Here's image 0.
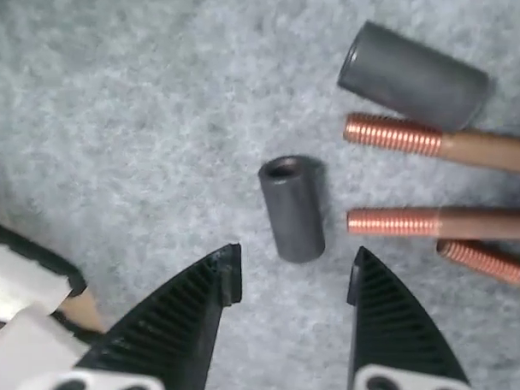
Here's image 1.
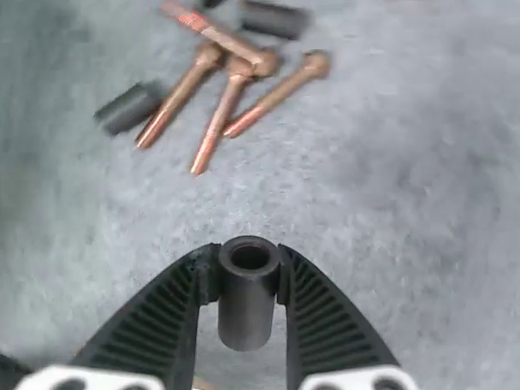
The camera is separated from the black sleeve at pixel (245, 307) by one hundred twenty-five millimetres.
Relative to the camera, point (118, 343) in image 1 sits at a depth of eighty-six millimetres.
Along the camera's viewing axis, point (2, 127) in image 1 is two hundred forty millimetres out.
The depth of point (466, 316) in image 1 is two hundred eighty-five millimetres.
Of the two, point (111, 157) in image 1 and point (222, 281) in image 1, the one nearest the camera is point (222, 281) in image 1.
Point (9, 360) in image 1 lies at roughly two hundred sixty-nine millimetres from the camera.
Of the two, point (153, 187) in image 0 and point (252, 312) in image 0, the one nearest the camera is point (153, 187) in image 0.
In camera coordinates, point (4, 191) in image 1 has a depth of two hundred forty-seven millimetres.
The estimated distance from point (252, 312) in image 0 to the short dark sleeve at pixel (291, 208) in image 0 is sixty-six millimetres.
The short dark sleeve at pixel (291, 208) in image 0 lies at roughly one hundred thirty-three millimetres from the camera.
